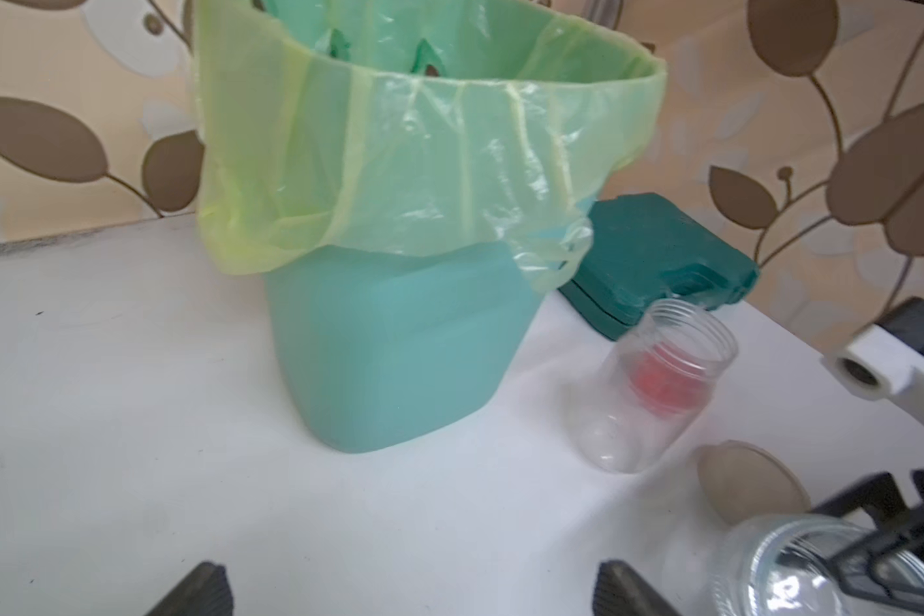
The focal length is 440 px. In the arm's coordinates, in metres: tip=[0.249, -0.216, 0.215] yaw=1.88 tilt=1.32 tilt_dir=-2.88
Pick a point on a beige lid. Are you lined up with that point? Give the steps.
Beige lid: at (750, 480)
Spot straight below the gripper: below the picture
Offset right in the picture ≈ 0.317 m
Offset up in the picture ≈ 0.162 m
Picture right, in the arm's axes = (cos(yaw), sin(yaw)) = (cos(1.88), sin(1.88)) = (-0.304, 0.953)
Picture up, in the arm's axes = (-sin(yaw), cos(yaw)) = (-0.953, -0.304)
Move = offset right * picture right + offset up * picture up = 0.317 * (-0.304, 0.953) + 0.162 * (-0.953, -0.304) = (-0.251, 0.253) m
Target = tip + move = (0.249, -0.216) + (-0.251, 0.253) = (-0.002, 0.037) m
Length of the move = sqrt((-0.251)^2 + 0.253^2) = 0.356 m
Lined up (within 0.02 m)? 0.356 >= 0.02, so no
